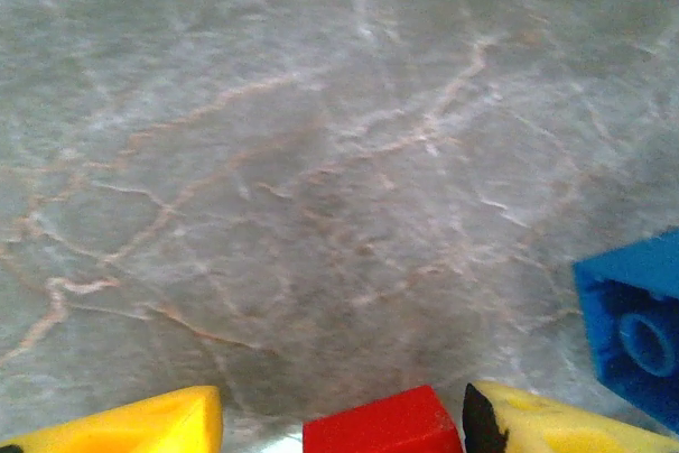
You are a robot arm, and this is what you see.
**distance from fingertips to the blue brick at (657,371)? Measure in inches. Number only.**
2.6

